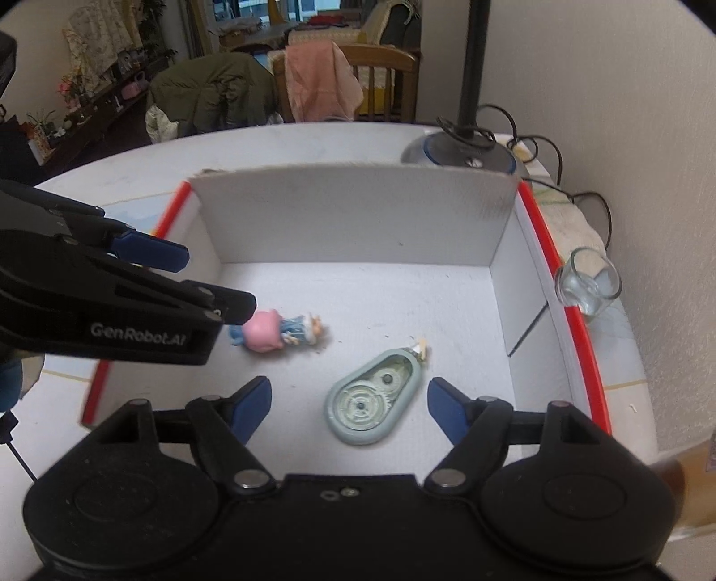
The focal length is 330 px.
Distance of the spot at <546, 393> relative to the spot at <148, 325>? Give it in millimeters. Leave out the unit. Answer: 227
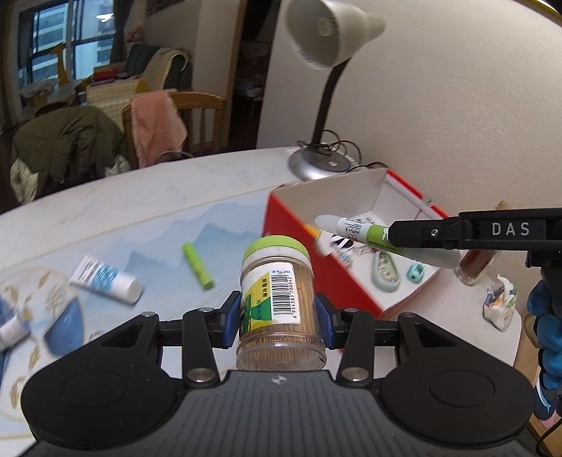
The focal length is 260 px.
Distance of the spot at <242, 94> relative to the spot at <381, 159>? Give it in millimeters. Leave out the unit. Answer: 3051
